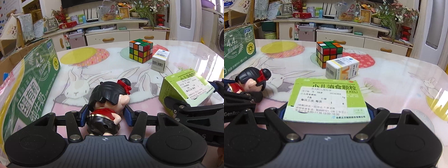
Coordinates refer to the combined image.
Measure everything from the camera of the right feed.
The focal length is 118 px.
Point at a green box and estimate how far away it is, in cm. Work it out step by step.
Location: (326, 99)
Edge pixels: (288, 99), (365, 103)
Size in the image = sqrt((365 - 288)**2 + (103 - 99)**2) = 77 px
Real size ~ 7.2 cm
Distance = focal length * real size / size in the image = 118 * 7.2 / 77 = 11.0 cm
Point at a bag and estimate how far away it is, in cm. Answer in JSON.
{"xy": [346, 9], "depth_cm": 104.6}
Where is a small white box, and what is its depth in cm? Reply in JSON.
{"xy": [342, 67], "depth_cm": 20.8}
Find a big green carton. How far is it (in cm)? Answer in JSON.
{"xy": [228, 52], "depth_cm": 20.5}
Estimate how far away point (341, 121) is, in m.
0.088
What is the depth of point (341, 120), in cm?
8.8
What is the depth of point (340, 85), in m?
0.124
